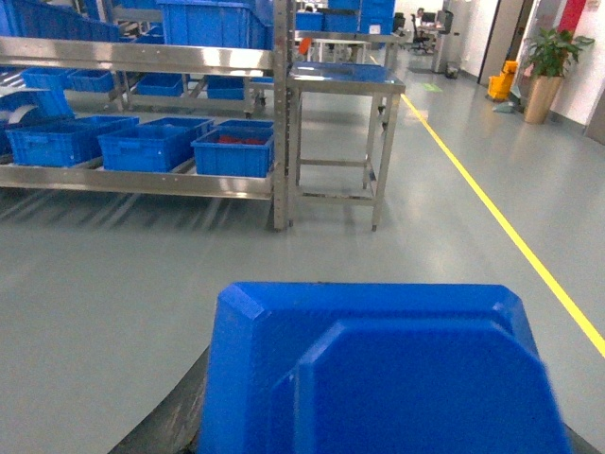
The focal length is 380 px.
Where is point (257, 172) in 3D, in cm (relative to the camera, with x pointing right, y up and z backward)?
(-25.0, 30.1, -178.7)

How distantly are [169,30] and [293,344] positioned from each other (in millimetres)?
1711

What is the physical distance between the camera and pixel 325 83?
1722mm

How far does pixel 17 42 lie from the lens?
58.47 inches

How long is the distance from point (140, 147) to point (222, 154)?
391 mm

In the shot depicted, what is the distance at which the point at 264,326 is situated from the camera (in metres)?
0.069

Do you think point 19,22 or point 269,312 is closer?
point 269,312

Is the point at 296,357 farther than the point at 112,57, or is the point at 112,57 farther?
the point at 112,57

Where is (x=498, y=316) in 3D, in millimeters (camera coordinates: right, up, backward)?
(35, -15, -71)

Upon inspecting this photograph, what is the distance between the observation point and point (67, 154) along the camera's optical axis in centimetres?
184.2

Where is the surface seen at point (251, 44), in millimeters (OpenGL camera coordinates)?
(-242, 787, -1557)

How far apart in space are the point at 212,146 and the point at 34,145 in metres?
0.887

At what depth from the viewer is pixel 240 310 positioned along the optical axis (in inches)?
2.85

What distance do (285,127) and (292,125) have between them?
0.160 ft

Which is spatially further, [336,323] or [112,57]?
[112,57]

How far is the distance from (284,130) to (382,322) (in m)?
1.793

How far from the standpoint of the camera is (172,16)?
144.5 centimetres

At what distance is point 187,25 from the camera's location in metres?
1.456

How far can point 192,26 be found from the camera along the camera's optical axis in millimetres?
1459

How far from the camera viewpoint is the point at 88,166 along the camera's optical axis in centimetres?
184.6

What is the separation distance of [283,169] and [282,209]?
0.727 feet
